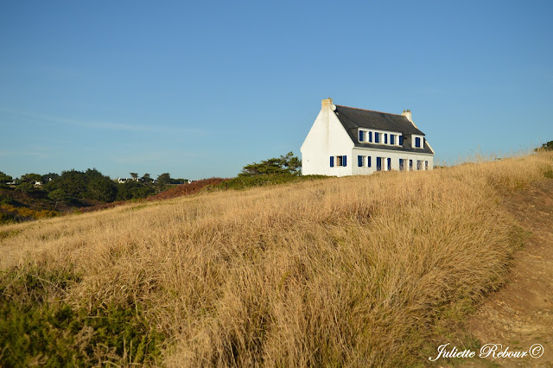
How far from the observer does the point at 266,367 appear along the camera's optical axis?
152 inches

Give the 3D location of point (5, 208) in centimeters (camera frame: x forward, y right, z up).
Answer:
(2834, -1934, -176)

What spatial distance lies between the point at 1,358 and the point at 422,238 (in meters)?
5.53

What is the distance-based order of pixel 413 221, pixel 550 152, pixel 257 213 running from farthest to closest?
pixel 550 152, pixel 257 213, pixel 413 221

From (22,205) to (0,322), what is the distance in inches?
1412

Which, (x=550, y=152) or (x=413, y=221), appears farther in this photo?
(x=550, y=152)

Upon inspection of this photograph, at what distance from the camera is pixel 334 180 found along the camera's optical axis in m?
24.8

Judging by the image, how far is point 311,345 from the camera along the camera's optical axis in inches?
161

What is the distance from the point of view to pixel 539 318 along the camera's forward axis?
5230 mm

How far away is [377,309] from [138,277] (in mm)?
3197

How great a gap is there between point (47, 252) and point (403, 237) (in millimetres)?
6128

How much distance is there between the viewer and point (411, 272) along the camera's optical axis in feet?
17.8

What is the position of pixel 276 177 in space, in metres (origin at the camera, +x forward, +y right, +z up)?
(28.33, -0.03, 0.46)

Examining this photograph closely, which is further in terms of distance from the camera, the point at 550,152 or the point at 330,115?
the point at 330,115

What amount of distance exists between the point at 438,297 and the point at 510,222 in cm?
392

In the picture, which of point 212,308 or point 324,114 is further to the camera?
point 324,114

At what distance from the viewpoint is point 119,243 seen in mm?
6926

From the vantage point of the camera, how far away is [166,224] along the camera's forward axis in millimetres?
9164

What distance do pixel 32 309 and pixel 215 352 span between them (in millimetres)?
2455

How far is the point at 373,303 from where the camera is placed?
15.8 ft

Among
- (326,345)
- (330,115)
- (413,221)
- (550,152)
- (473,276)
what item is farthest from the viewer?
(330,115)

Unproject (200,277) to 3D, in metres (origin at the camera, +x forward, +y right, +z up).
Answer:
(5.20, -0.99, -1.23)

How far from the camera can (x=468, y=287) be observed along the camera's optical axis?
221 inches
